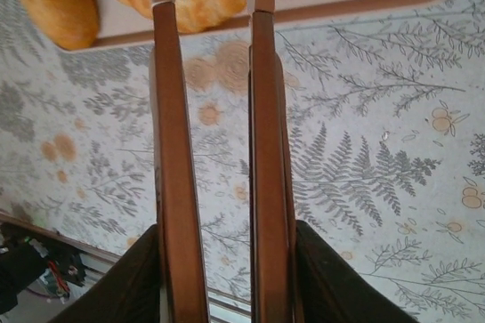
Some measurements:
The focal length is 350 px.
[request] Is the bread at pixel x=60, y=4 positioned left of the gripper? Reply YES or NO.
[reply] YES
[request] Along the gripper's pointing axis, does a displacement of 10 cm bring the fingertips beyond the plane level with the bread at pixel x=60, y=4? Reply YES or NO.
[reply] NO
